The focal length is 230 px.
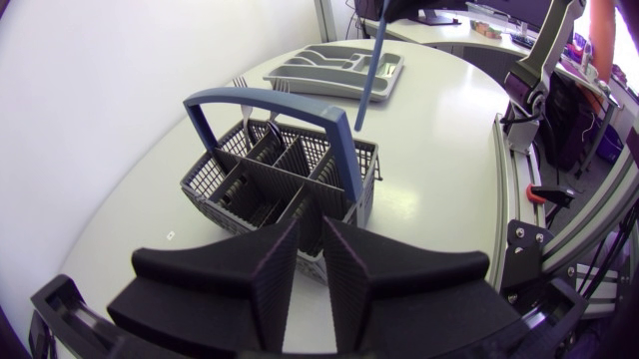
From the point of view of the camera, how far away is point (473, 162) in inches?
13.30

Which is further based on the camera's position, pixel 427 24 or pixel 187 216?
pixel 427 24

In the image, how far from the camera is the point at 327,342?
0.205 metres

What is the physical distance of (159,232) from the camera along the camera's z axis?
0.364 metres

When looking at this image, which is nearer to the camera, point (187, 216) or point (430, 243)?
point (430, 243)

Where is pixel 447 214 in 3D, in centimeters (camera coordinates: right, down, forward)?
(20.5, 7.8, 28.7)

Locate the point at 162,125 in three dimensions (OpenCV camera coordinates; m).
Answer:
(-0.495, -0.126, 0.635)

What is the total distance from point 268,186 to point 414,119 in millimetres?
348

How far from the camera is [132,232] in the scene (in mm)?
374

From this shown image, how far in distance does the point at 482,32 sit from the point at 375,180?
51.77 inches

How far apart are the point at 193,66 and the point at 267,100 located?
0.698 metres

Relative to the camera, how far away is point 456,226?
270 mm

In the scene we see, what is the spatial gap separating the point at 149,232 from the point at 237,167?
0.290 metres

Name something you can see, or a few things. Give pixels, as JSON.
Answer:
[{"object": "hanging utensil", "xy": [369, 69]}, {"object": "organizer", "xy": [311, 74]}]

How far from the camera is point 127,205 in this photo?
437 millimetres

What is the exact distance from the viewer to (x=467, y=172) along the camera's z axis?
328mm

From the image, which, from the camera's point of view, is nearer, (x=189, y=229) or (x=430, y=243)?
(x=430, y=243)

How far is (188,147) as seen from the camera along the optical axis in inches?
21.70
